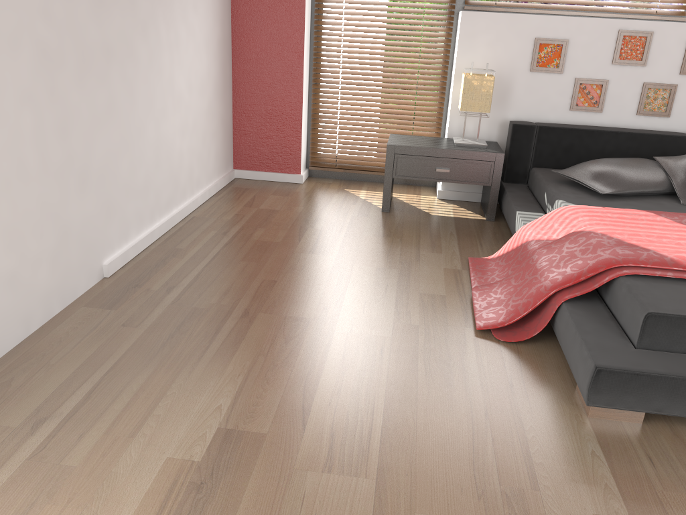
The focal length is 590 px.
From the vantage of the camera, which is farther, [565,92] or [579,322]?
[565,92]

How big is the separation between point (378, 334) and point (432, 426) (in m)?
0.56

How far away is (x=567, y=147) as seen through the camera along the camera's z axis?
3705 mm

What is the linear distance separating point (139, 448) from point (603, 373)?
52.3 inches

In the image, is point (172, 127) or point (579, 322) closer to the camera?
point (579, 322)

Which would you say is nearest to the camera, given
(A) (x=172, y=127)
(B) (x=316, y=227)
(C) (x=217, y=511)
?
(C) (x=217, y=511)

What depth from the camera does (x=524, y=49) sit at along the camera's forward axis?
371 cm

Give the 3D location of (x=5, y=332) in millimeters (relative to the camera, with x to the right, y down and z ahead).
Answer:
(-1119, 248, 1970)

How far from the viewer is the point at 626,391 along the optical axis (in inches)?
68.7

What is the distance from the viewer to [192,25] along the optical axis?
3311mm

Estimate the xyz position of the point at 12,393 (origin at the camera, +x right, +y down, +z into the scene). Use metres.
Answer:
(-0.99, 0.41, 1.78)

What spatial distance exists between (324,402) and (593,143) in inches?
107

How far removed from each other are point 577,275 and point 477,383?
0.58 meters

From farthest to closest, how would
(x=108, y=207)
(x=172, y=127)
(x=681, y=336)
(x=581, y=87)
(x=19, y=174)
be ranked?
(x=581, y=87)
(x=172, y=127)
(x=108, y=207)
(x=19, y=174)
(x=681, y=336)

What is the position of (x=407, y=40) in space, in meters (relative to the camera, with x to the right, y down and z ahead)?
(0.44, -1.47, 4.02)

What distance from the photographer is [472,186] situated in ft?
13.3

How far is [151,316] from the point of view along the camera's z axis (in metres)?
2.28

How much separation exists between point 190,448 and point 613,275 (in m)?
1.53

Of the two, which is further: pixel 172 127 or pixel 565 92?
pixel 565 92

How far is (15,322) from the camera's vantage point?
202cm

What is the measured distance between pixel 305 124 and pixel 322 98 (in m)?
0.22

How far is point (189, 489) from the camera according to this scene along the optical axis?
1457 millimetres

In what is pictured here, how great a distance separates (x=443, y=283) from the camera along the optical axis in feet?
8.95
